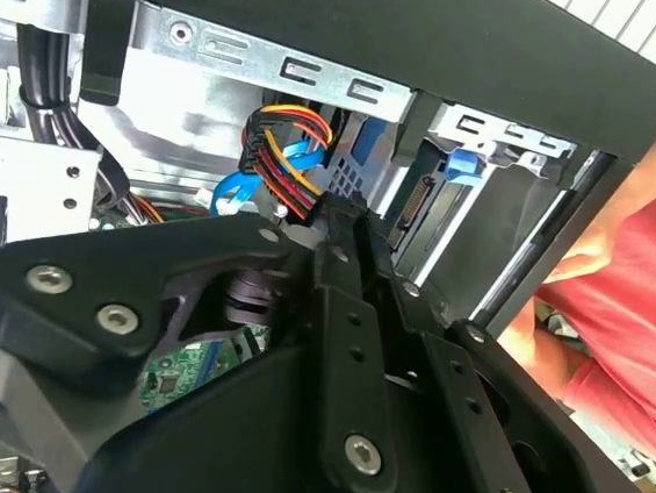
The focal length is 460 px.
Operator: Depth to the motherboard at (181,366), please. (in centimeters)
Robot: 41.1 centimeters
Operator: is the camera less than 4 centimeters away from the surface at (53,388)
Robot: No
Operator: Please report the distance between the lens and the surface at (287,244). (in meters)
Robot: 0.115 meters
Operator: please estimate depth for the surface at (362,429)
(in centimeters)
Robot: 6.6 centimeters
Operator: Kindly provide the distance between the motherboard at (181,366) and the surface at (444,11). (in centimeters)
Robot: 37.0 centimeters
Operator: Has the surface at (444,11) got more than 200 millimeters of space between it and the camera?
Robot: No
